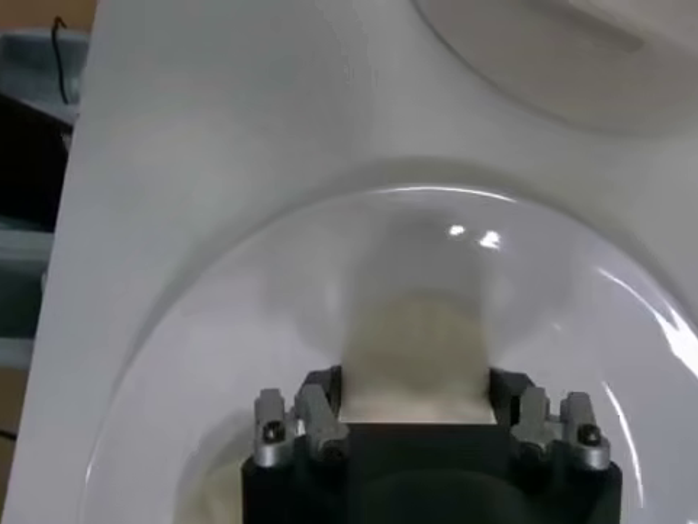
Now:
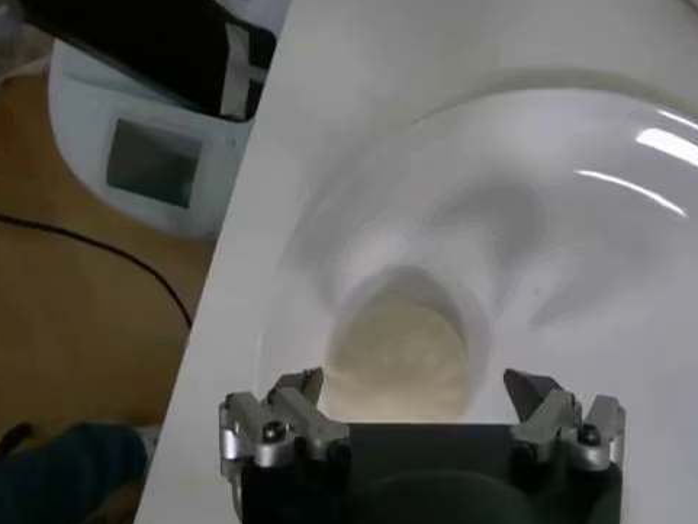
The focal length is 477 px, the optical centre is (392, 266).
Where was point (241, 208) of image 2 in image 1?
[43, 382]
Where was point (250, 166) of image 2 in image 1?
[48, 329]
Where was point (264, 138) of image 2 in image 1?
[62, 293]
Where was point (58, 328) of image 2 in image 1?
out of view
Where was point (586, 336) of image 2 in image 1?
hidden
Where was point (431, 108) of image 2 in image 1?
[252, 226]
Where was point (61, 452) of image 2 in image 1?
out of view
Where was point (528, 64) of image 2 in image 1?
[347, 163]
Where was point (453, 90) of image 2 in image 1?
[272, 203]
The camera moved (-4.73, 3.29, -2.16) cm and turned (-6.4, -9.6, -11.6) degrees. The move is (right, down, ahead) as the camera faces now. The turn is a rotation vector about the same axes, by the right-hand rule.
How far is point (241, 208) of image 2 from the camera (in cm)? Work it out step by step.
Same point in image 1: (43, 382)
Lens distortion: small
With the camera's turn undone = (43, 382) rotated by (6.4, 9.6, 11.6) degrees = (147, 262)
Parallax in x = 147 - 241 = -94 px
Pixels from centre = 147 - 392 = -245 px
Depth = (focal length · move right - pixels from centre · move ahead) / parallax = (477 · (-4.73) - (-245) · (-2.16)) / (-94) = (-2256.21 - 529.2) / (-94) = -2785.41 / (-94) = 29.6 cm
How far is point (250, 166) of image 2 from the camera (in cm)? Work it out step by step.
Same point in image 1: (48, 329)
Lens distortion: small
With the camera's turn undone = (48, 329) rotated by (6.4, 9.6, 11.6) degrees = (157, 216)
Parallax in x = 157 - 250 = -93 px
Pixels from centre = 157 - 392 = -235 px
Depth = (focal length · move right - pixels from centre · move ahead) / parallax = (477 · (-4.73) - (-235) · (-2.16)) / (-93) = (-2256.21 - 507.6) / (-93) = -2763.81 / (-93) = 29.7 cm
